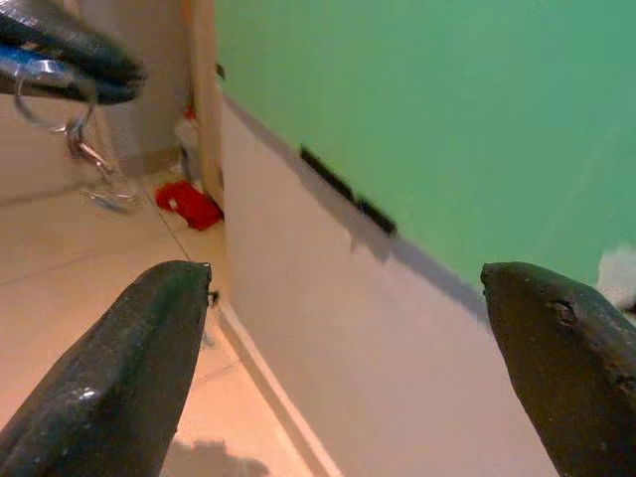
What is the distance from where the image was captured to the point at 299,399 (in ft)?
2.56

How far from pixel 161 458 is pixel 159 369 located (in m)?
0.02

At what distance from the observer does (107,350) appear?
0.200 ft

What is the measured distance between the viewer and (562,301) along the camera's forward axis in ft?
0.24

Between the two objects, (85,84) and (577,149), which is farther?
(577,149)

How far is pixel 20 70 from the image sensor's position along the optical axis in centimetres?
12.2

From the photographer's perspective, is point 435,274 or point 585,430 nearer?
point 585,430

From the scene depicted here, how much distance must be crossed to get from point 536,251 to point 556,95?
105mm

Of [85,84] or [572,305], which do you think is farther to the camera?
[85,84]

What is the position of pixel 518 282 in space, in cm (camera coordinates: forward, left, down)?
(8.4, -4.4, 1.1)

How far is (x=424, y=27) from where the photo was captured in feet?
1.00

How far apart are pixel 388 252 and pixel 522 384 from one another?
342 mm

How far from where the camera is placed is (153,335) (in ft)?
0.22

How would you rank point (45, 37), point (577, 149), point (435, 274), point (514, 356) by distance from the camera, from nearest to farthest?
point (514, 356)
point (45, 37)
point (577, 149)
point (435, 274)

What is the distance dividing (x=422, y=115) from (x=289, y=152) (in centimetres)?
24.1

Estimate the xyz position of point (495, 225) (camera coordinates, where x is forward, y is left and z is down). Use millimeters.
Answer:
(300, -140, -4)

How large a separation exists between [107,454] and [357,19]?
1.247 feet

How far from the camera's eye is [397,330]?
0.45 meters

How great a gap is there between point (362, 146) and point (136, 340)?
0.36 metres

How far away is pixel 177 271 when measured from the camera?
86 millimetres

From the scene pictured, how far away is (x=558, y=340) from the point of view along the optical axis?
0.07m

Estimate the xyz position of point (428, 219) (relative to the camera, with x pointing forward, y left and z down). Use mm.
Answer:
(352, -104, -10)

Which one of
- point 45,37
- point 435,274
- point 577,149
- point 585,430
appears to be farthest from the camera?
point 435,274
